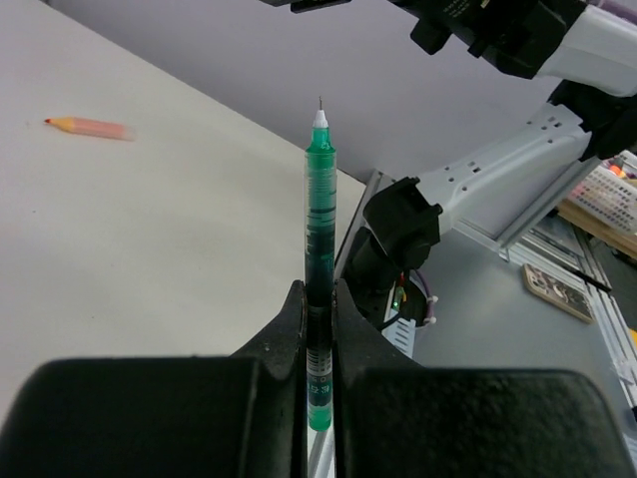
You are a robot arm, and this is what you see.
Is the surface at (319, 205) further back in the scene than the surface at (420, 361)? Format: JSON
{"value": true}

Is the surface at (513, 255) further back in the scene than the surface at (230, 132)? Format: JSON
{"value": true}

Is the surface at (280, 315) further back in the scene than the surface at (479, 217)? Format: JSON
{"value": false}

